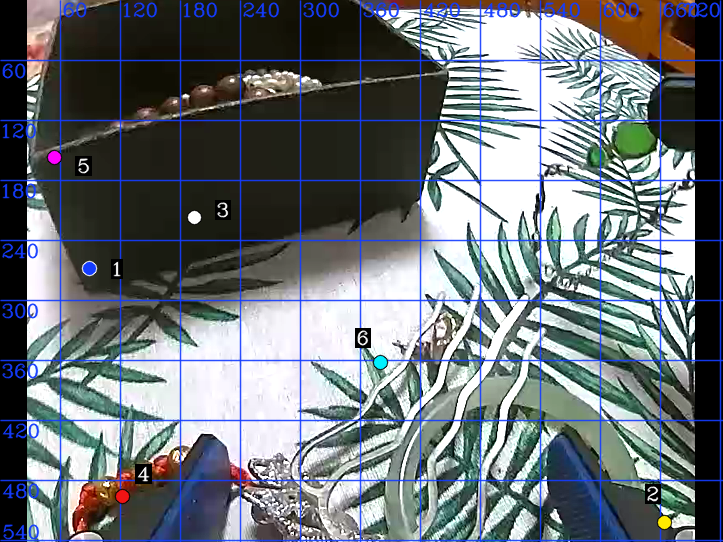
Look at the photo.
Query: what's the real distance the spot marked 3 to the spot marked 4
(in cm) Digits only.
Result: 8.5
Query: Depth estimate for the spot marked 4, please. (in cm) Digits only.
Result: 11.0
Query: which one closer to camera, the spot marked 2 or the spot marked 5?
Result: spot marked 2
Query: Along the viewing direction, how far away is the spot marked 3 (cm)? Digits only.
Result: 15.3
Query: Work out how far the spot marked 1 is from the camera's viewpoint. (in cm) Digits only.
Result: 14.6
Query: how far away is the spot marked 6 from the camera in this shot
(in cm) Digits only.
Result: 14.8
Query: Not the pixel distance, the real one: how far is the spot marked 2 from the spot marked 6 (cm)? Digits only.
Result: 9.2
